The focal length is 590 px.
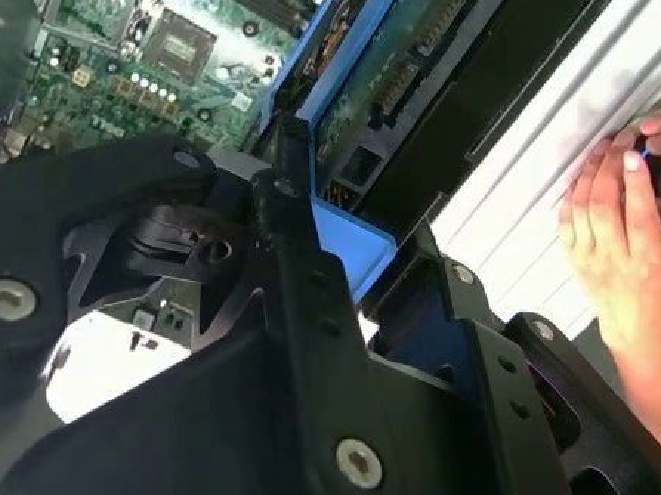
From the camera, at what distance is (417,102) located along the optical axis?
0.12m

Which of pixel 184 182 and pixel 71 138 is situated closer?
pixel 184 182

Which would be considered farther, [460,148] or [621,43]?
[621,43]

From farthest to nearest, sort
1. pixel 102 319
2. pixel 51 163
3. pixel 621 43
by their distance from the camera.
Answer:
1. pixel 621 43
2. pixel 102 319
3. pixel 51 163

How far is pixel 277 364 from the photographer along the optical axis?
0.08m

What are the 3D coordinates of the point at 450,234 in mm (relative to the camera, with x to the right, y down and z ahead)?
(106, -12, 527)

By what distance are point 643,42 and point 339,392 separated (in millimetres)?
463

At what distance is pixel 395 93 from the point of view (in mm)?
121

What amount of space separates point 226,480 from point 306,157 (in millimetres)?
82

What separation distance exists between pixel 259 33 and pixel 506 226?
272 mm

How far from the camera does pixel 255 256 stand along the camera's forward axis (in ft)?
0.33

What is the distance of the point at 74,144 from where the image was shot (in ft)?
1.47

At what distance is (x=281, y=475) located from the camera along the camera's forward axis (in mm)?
66

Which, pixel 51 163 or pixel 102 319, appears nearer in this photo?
pixel 51 163

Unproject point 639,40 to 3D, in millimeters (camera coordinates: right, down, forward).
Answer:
(229, -154, 434)

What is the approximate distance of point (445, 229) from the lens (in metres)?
0.52

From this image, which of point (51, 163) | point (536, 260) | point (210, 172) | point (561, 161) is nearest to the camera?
point (51, 163)

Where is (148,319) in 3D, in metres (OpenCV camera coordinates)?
(-0.112, 0.045, 0.361)

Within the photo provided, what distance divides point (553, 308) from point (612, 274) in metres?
0.10

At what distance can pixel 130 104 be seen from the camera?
0.43 meters

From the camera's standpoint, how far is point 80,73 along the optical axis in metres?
0.41

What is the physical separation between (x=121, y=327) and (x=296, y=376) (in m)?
0.30
